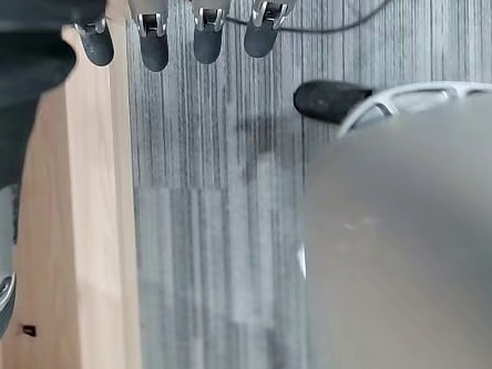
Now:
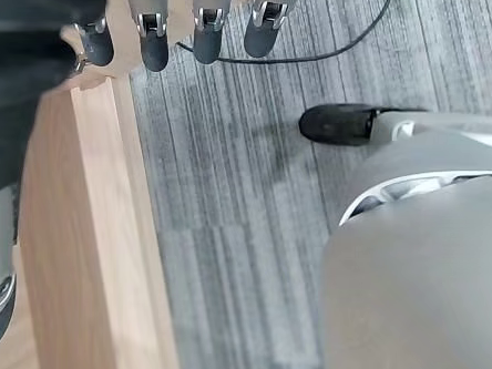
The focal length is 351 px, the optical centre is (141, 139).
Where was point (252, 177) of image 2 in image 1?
[237, 144]
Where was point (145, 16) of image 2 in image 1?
on the gripper
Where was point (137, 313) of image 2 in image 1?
[106, 262]
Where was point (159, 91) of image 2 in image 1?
hidden
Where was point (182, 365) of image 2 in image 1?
[141, 315]
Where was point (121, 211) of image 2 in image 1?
[102, 162]
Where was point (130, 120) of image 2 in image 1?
[123, 71]
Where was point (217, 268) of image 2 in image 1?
[189, 229]
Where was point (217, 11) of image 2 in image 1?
on the gripper
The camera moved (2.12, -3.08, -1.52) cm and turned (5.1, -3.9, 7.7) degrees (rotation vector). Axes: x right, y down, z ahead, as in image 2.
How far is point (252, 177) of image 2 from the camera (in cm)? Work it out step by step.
Same point in image 1: (237, 144)
Lens distortion: small
Without the rotation = (237, 144) rotated by (-5.1, 3.9, -7.7) degrees = (265, 161)
Disparity in y = 161 − 177 = -16 px
Pixels from centre = 161 − 139 = 22 px
Depth = (focal length × move down − pixels from centre × move ahead) ÷ disparity = (351 × (-3.08) − 22 × (-1.52)) ÷ (-16) = (-1081.08 − (-33.44)) ÷ (-16) = -1047.64 ÷ (-16) = 65.5 cm
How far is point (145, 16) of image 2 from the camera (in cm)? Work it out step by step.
Same point in image 1: it moves with the camera, so can't triangulate
Depth by eye ≈ 14.4 cm
